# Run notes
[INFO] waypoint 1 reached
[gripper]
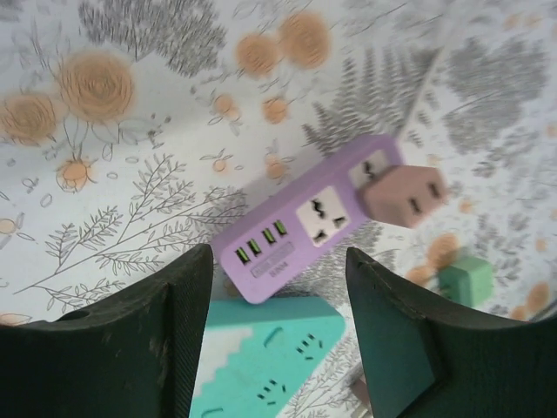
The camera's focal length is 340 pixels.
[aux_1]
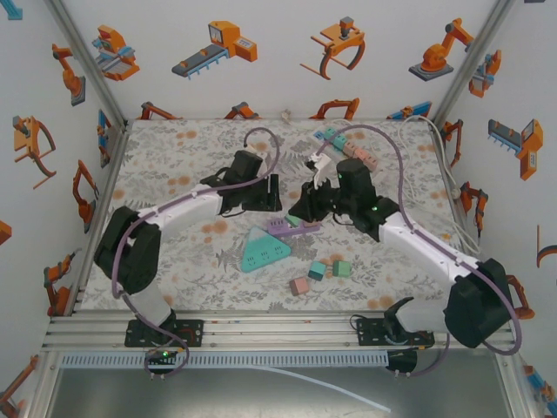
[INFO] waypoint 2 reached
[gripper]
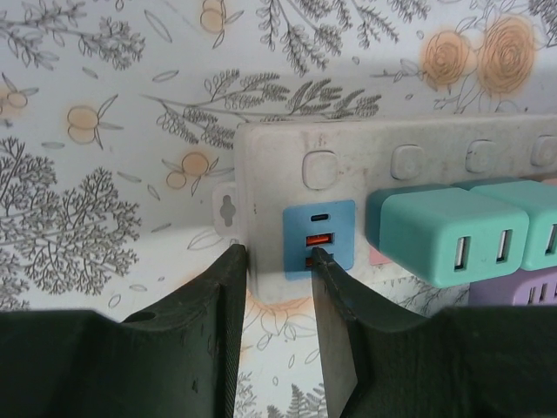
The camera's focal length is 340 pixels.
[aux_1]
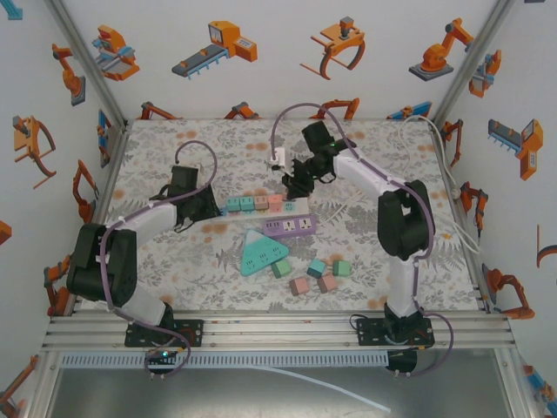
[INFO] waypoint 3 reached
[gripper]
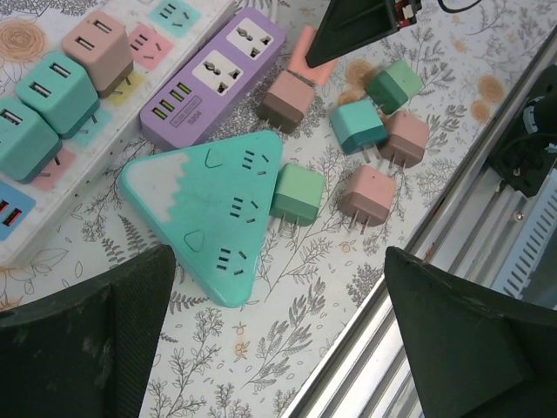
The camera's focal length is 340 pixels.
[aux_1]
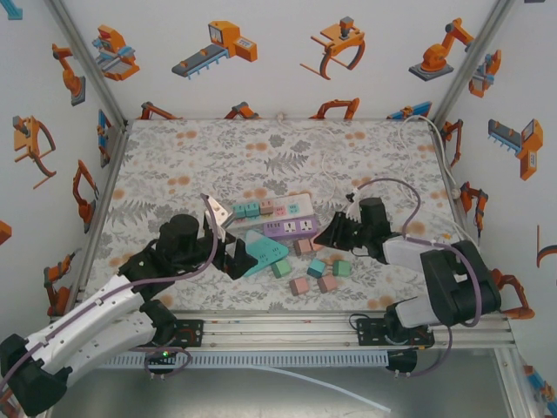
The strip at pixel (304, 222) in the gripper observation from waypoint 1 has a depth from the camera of 239 mm.
